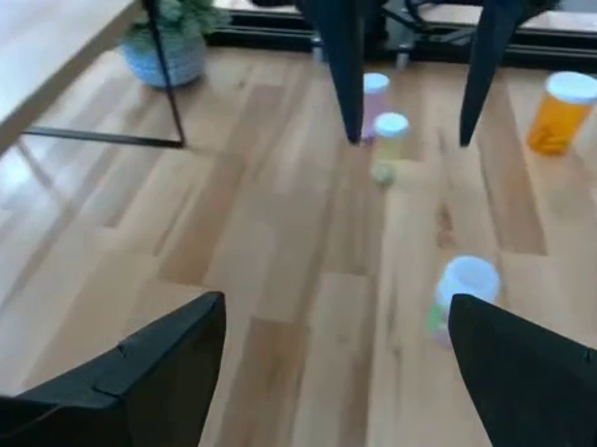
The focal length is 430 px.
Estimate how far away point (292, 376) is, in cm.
27.4
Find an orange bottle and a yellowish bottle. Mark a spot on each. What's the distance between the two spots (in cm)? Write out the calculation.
Orange bottle: pixel (575, 91), depth ≈ 37.2 cm
Yellowish bottle: pixel (391, 122), depth ≈ 35.0 cm
Offset across the image ≈ 17.1 cm
Depth offset = 37.2 - 35.0 = 2.2 cm
Straight-line distance = √(offset across the image² + depth offset²) = √(17.1² + 2.2²) = 17.2 cm
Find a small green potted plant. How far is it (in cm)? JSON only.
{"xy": [187, 24], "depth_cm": 43.7}
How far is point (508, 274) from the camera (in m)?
0.324
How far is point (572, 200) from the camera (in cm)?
37.5
